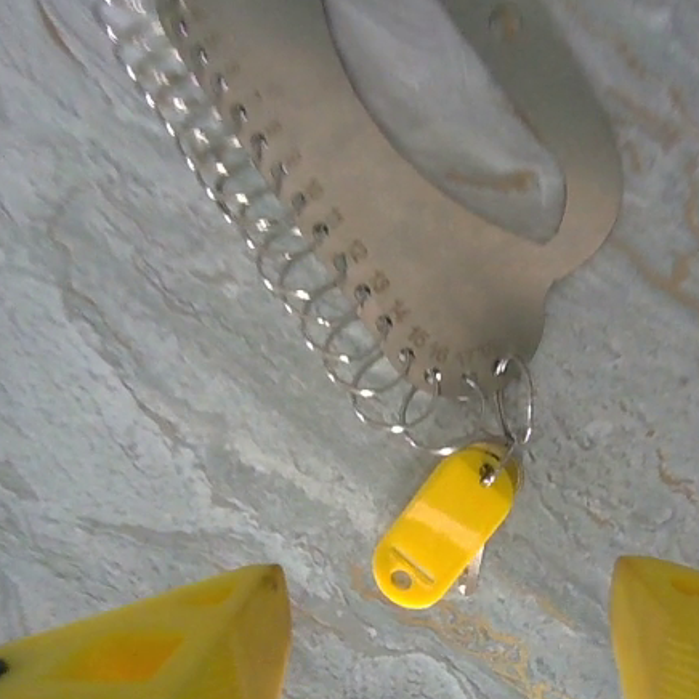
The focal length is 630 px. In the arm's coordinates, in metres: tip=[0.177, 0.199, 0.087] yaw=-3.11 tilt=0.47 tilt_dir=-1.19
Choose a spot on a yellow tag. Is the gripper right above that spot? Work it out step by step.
Yellow tag: at (444, 525)
Where the gripper would land: (495, 492)
Offset right in the image ≈ -0.013 m
Offset up in the image ≈ -0.010 m
Image right, in the arm's axes = (cos(yaw), sin(yaw)) = (cos(-3.11), sin(-3.11)) = (-1.000, -0.032)
Image up, in the arm's axes = (-sin(yaw), cos(yaw)) = (0.032, -1.000)
Move = offset right × image right + offset up × image up = -0.013 × (-1.000, -0.032) + (-0.010) × (0.032, -1.000) = (0.013, 0.010) m
Goal = tip + move = (0.177, 0.199) + (0.013, 0.010) = (0.190, 0.209) m
Distance to move = √(0.013² + 0.010²) = 0.016 m
Lined up (within 0.02 m)? 0.016 < 0.02, so yes
